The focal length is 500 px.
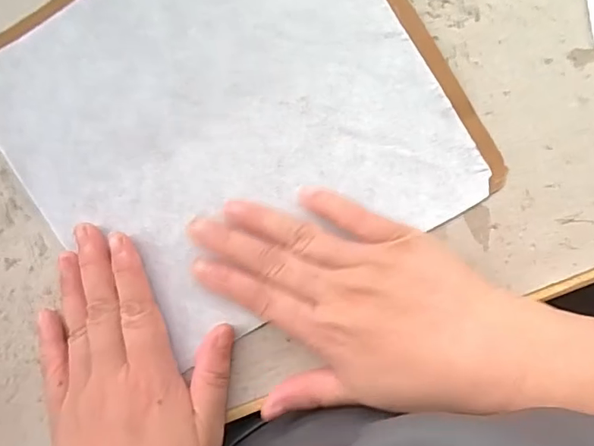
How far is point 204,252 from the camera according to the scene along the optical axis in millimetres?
275

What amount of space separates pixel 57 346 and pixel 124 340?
0.04m

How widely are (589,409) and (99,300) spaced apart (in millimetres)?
243

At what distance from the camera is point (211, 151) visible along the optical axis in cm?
28.3

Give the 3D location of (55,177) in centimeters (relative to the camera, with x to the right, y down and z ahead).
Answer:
(-14.1, -2.7, 29.3)

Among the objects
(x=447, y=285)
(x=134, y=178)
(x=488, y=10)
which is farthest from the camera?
(x=134, y=178)

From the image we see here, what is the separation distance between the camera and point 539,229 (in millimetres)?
263

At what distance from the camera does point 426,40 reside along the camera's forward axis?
0.857ft

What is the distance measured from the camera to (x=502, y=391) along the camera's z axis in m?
0.22

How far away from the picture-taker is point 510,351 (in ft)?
0.72

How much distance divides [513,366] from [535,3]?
0.604ft

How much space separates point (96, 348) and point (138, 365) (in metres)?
0.03

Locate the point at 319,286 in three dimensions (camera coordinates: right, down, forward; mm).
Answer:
(11, 32, 250)

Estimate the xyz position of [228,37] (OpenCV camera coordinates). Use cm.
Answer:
(-3.8, -10.4, 27.8)

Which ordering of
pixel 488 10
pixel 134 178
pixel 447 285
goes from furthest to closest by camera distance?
pixel 134 178 > pixel 488 10 > pixel 447 285

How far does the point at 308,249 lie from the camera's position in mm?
258

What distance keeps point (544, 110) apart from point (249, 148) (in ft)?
0.52

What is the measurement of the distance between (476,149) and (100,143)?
0.690 feet

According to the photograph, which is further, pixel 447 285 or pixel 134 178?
pixel 134 178

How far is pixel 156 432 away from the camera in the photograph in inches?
10.21

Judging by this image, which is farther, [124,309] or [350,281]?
[124,309]

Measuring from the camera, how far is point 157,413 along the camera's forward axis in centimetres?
26.2

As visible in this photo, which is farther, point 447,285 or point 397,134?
point 397,134
